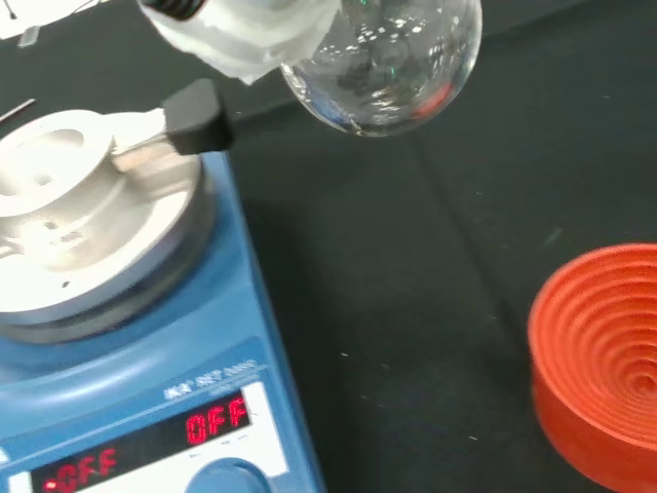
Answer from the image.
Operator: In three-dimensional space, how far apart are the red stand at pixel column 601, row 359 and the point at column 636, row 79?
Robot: around 0.24 meters
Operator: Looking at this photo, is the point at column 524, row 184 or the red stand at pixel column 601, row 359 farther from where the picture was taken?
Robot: the point at column 524, row 184
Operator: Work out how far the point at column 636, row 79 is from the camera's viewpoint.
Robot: around 0.43 meters
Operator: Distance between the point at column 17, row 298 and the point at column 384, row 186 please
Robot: around 0.23 meters
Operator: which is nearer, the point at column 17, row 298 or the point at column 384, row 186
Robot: the point at column 17, row 298
